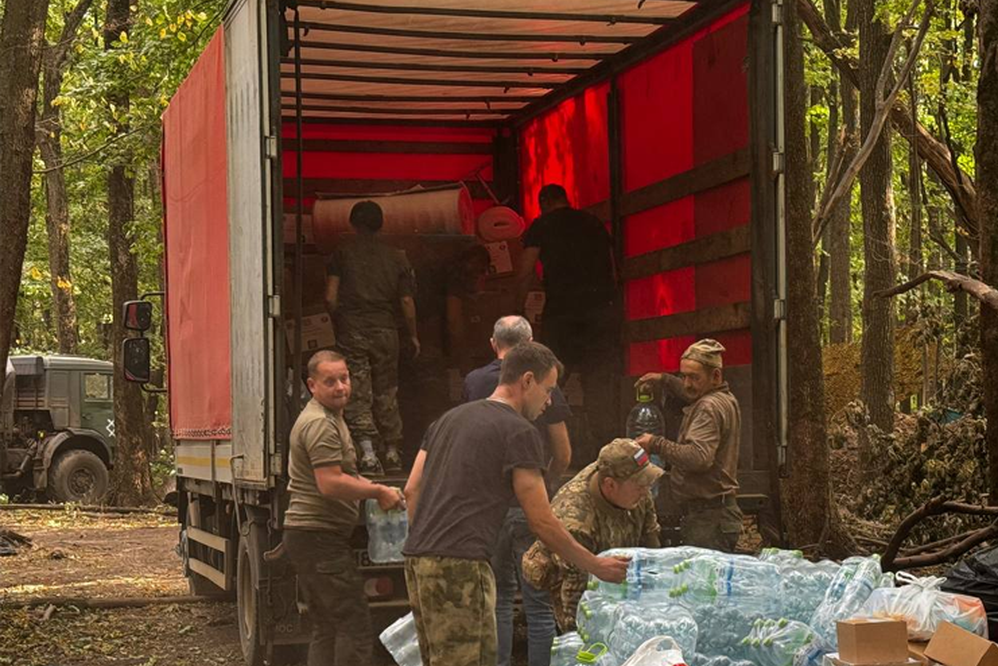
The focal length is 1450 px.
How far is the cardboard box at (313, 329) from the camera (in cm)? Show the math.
Edges: (286, 338), (333, 328)
Real size ≈ 33.4 cm
Apparent size = √((333 − 286)² + (338 − 328)²) = 48 px
Depth = focal length × real size / apparent size = 1450 × 33.4 / 48 = 1009.0 cm
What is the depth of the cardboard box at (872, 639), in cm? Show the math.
Edges: (837, 641), (908, 641)
Real size ≈ 25.9 cm
Apparent size = 908 − 837 = 71 px
Depth = focal length × real size / apparent size = 1450 × 25.9 / 71 = 528.9 cm
